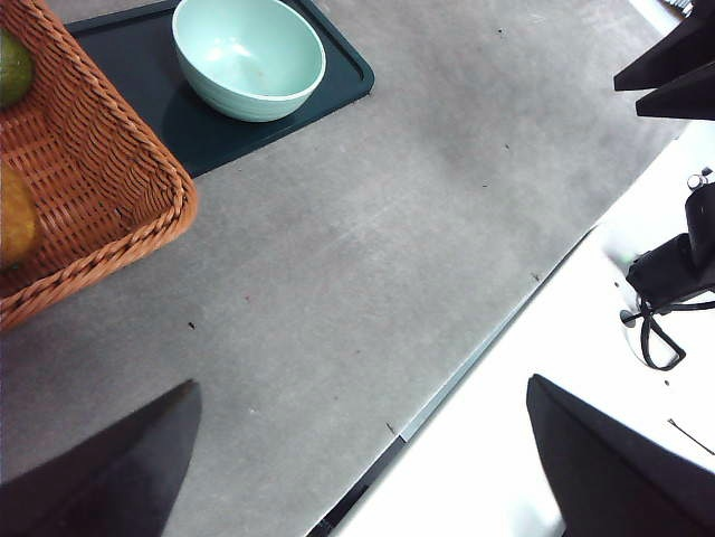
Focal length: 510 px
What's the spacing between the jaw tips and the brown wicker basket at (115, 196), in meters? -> 0.298
